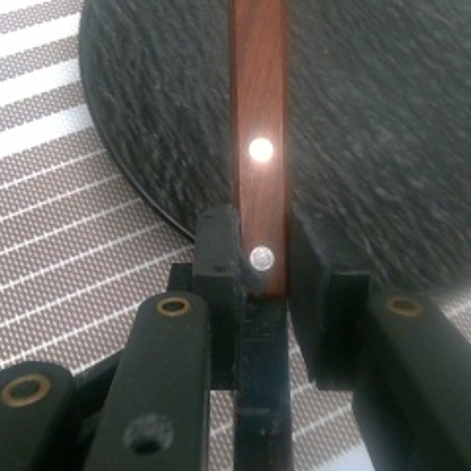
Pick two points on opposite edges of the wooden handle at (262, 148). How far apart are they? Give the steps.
Physical size ≈ 1.2 cm
Endpoints: (231, 149), (284, 148)
Size in the image = √((284 - 231)² + (149 - 148)²) = 53 px
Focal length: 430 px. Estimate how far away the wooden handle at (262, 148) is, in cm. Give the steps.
Depth = focal length × physical size / size in the image = 430 × 1.2 / 53 = 9.7 cm
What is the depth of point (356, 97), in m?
0.181
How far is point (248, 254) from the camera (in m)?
0.100
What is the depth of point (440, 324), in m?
0.068
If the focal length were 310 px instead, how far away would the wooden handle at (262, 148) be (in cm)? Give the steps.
Depth = focal length × physical size / size in the image = 310 × 1.2 / 53 = 7.0 cm
